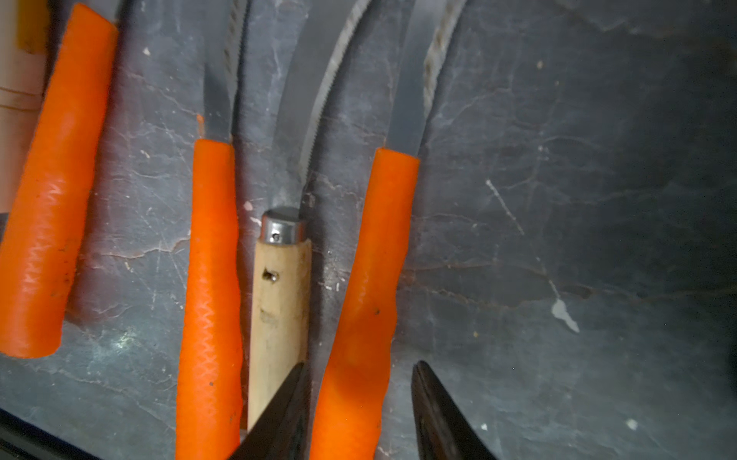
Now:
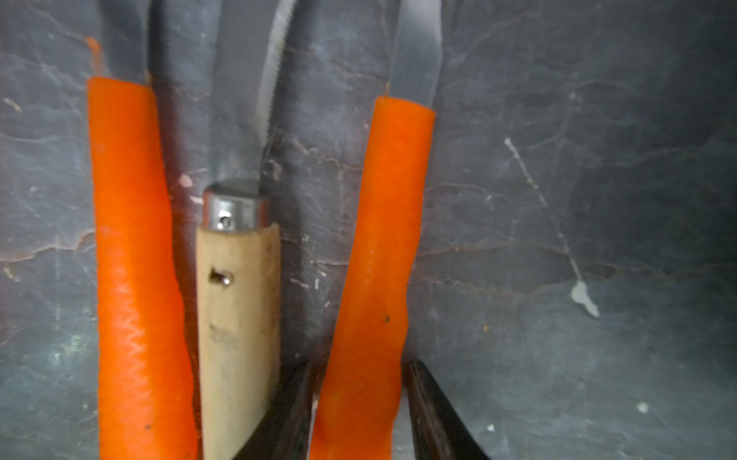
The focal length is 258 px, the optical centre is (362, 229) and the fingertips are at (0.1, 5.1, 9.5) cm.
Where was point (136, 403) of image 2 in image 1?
[205, 365]
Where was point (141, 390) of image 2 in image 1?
[209, 355]
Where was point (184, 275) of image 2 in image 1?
[242, 274]
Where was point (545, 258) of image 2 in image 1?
[526, 277]
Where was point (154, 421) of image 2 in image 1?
[215, 380]
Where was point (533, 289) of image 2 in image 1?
[517, 304]
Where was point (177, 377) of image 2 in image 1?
[233, 350]
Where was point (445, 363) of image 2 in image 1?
[441, 363]
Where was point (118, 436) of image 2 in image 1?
[191, 389]
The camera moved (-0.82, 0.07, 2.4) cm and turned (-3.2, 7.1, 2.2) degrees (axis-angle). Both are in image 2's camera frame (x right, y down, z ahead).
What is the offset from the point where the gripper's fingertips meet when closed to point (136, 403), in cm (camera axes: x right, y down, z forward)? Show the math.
Same point in image 1: (205, 365)
Lens distortion: small
Without the rotation = (205, 365) rotated by (3.2, -7.1, -2.2) degrees = (169, 365)
Disparity in y = 365 − 403 = -38 px
Pixels from centre = 365 − 229 = 136 px
Depth = (focal length × move down − pixels from centre × move ahead) ÷ disparity = (258 × 0.07 − 136 × 2.4) ÷ (-38) = (18.06 − 326.4) ÷ (-38) = -308.34 ÷ (-38) = 8.1 cm
Right of the camera ≈ -7.1 cm
Down from the camera ≈ 5.1 cm
From the fingertips = (right, down, depth) − fingertips = (-7.1, 5.1, 8.1) − (0.1, 5.1, 9.5) = (-7.2, 0.0, -1.4) cm
Would the fingertips close on that exact spot? no
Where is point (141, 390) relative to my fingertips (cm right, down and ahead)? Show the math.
Same point in image 1: (209, 355)
Lens distortion: small
Without the rotation = (209, 355) rotated by (3.2, -7.1, -2.2) degrees = (172, 354)
Disparity in y = 354 − 390 = -36 px
Pixels from centre = 354 − 229 = 125 px
Depth = (focal length × move down − pixels from centre × move ahead) ÷ disparity = (258 × 0.07 − 125 × 2.4) ÷ (-36) = (18.06 − 300) ÷ (-36) = -281.94 ÷ (-36) = 7.8 cm
Right of the camera ≈ -6.7 cm
Down from the camera ≈ 4.6 cm
From the fingertips = (right, down, depth) − fingertips = (-6.7, 4.6, 7.8) − (0.1, 5.1, 9.5) = (-6.8, -0.5, -1.7) cm
Would the fingertips close on that exact spot? no
